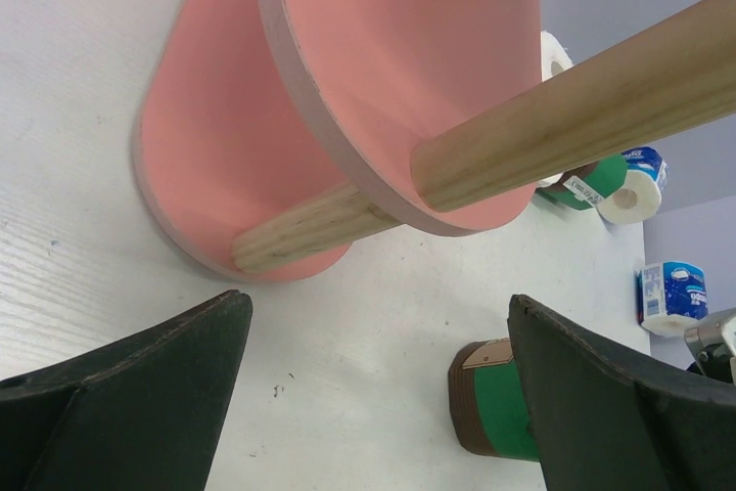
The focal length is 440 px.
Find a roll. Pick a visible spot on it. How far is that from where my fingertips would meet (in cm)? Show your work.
Where the fingertips would meet: pixel (376, 301), depth ≈ 14.9 cm
Roll: pixel (631, 205), depth ≈ 76.2 cm
Ahead = object depth - fingertip depth = 76.2 - 14.9 = 61.3 cm
Right of the fingertips ≈ 42.0 cm
Down from the fingertips ≈ -9.7 cm
Distance = sqrt(ahead^2 + right^2 + down^2) = sqrt(61.3^2 + 42.0^2 + (-9.7)^2) = 74.9 cm
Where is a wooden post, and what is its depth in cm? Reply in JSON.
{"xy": [733, 53], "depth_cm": 10.2}
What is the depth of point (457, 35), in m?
0.221
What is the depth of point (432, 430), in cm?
41.9
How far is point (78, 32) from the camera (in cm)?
27.9
